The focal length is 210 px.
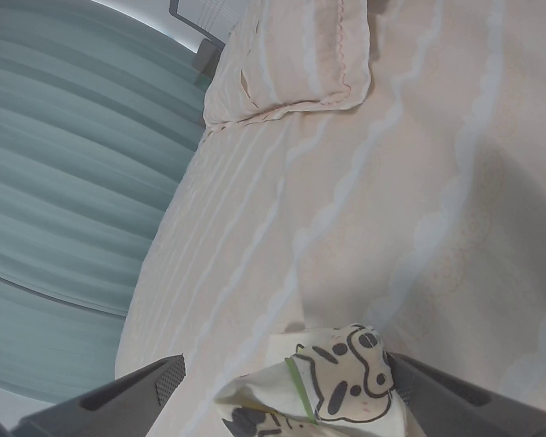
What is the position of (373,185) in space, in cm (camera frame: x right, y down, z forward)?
(7.0, -2.4, 14.0)

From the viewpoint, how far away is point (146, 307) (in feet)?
1.963

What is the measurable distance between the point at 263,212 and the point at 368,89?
0.557ft

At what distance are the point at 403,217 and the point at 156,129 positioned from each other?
1.374 meters

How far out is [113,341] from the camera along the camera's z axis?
1248 mm

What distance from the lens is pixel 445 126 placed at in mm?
115

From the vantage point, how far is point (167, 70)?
1.079 meters

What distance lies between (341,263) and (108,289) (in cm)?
164.4

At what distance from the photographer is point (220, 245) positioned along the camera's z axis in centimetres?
29.7

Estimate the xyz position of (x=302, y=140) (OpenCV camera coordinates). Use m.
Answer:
(0.033, -0.089, 0.236)

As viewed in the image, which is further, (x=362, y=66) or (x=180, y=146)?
(x=180, y=146)

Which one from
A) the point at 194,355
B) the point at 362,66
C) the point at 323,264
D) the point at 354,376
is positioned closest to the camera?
the point at 354,376

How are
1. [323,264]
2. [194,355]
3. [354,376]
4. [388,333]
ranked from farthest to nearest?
[194,355]
[323,264]
[388,333]
[354,376]

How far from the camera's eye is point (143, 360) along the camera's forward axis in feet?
1.450

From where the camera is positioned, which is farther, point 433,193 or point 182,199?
point 182,199

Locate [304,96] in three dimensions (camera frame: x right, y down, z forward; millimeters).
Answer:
(38, -156, 256)

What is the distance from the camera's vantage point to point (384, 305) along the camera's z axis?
0.099m

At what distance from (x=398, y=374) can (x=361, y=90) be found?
0.235 m

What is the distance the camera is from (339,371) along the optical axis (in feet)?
0.217

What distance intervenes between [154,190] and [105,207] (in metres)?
0.318

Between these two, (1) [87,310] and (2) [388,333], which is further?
(1) [87,310]

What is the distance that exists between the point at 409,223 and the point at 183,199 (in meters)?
0.684

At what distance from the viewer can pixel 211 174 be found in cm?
49.6
